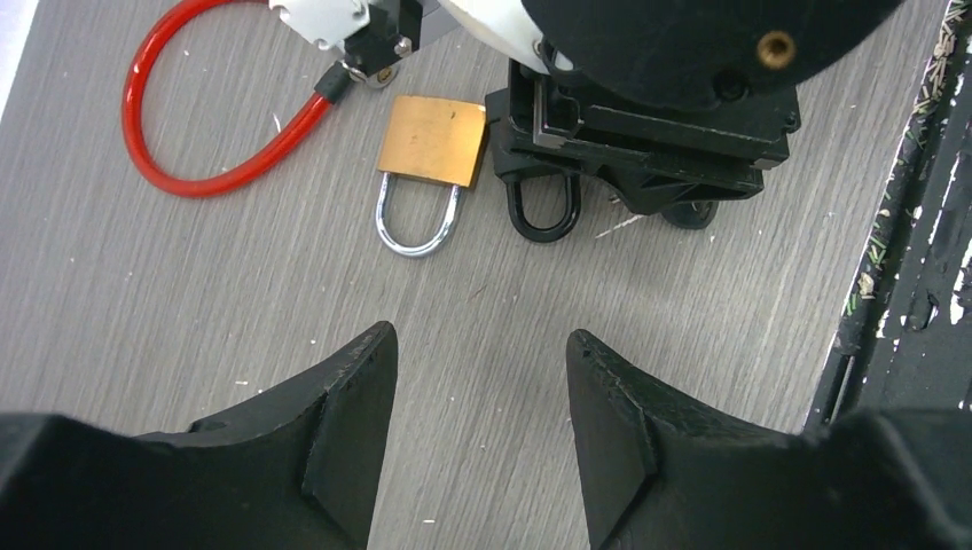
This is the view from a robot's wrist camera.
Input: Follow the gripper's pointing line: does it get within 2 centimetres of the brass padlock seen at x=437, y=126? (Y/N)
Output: N.
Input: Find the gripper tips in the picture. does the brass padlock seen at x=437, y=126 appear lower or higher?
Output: Higher.
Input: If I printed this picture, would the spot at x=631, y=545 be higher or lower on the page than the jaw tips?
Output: Lower.
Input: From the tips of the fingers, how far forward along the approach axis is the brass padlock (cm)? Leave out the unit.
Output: 18.2
